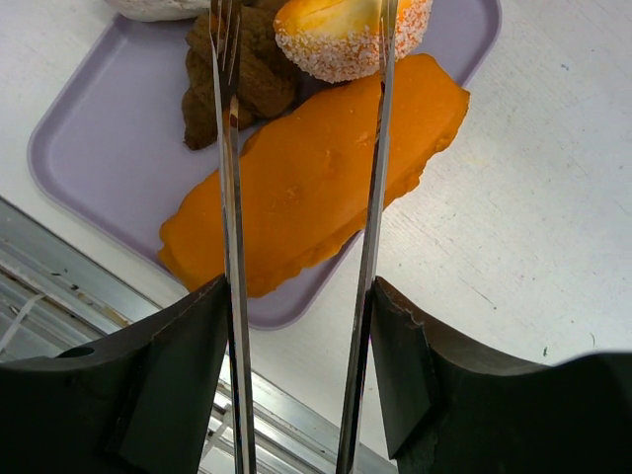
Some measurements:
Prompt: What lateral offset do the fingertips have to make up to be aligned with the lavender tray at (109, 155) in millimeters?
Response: 140 left

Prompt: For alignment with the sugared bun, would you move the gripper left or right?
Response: right

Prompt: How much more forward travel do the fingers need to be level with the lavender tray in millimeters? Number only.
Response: 134

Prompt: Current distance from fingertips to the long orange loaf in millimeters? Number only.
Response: 116

